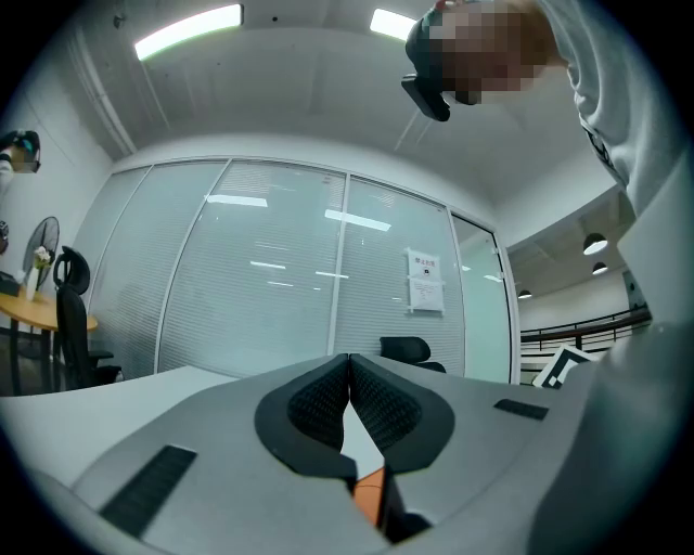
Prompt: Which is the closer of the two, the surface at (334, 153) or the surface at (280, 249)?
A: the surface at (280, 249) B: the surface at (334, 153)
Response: A

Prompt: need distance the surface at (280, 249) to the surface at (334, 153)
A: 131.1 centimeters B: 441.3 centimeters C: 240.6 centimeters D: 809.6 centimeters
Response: A

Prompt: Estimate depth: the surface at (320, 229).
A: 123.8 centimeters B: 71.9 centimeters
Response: A

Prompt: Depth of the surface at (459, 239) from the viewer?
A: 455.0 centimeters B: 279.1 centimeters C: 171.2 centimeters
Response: C

